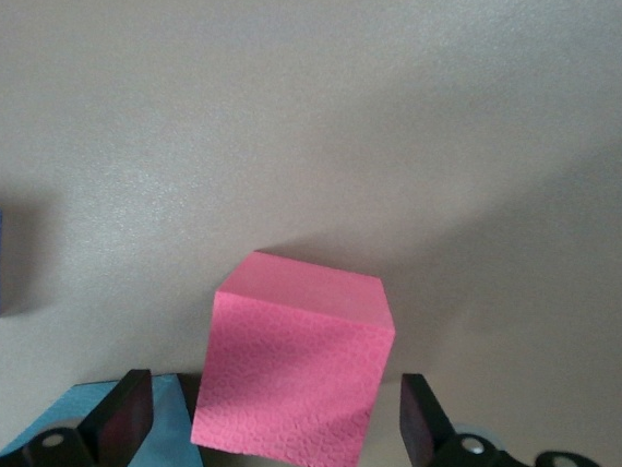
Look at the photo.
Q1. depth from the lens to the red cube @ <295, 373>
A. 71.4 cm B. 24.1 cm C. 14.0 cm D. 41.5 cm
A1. C

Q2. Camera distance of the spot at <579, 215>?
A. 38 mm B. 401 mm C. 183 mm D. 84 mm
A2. C

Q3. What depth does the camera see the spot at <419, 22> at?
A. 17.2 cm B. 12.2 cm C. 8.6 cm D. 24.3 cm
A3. A

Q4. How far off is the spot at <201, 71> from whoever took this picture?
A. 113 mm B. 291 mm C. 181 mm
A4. C

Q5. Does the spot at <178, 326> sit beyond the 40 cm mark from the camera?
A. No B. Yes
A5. A

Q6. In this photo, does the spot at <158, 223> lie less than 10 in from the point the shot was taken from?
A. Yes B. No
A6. A

